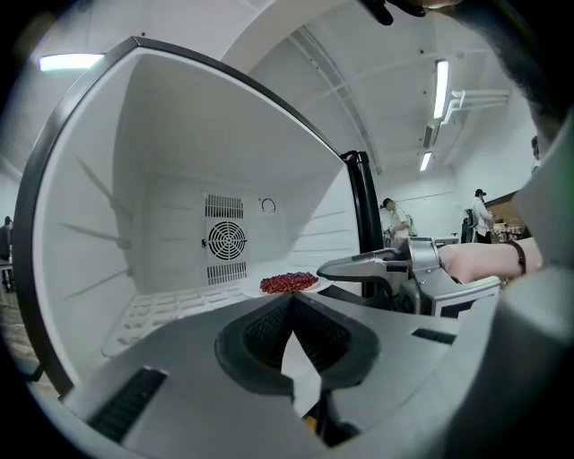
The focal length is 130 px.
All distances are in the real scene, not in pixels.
### how far away is pixel (193, 214) from pixel (218, 177)
No need to be exact. Answer in a sentence.
The distance separating pixel (218, 177) and pixel (193, 214) is roughly 9 cm.

### Find the distance between the fan grille and the camera. No need to be exact. Answer in a sentence. If something is missing from the image, reply not visible.
In camera coordinates, the fan grille has a depth of 26 cm.

### Looking at this photo, what's the depth of pixel (173, 244)? No need to be exact. Answer in a sentence.
From where the picture was taken, pixel (173, 244) is about 20 cm away.

### In this photo, does the food lie less than 10 cm from the point the shot was taken from? True or false? If something is missing from the image, reply not visible.
false

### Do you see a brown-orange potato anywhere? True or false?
false

